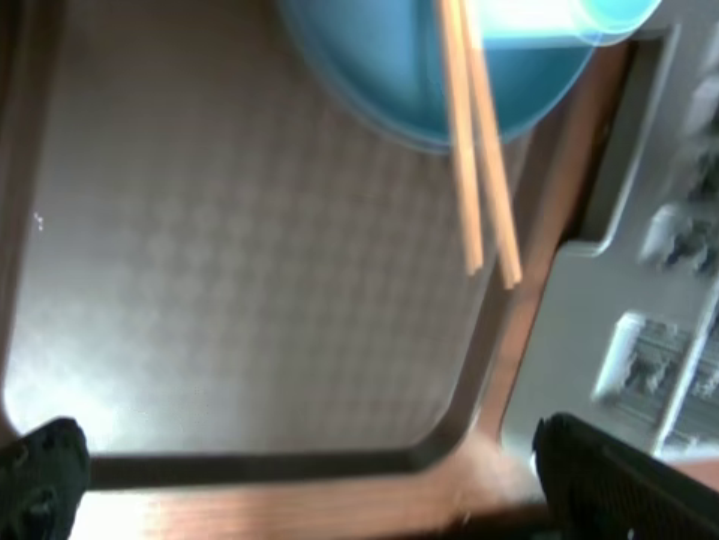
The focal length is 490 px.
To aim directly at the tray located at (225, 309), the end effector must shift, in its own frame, down.
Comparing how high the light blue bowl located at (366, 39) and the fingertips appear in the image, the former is higher.
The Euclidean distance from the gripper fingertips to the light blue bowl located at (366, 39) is 21.4 cm.
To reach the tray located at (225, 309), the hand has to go left.
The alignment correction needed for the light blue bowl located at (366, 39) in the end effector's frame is 3.0 cm to the right and 6.9 cm up.
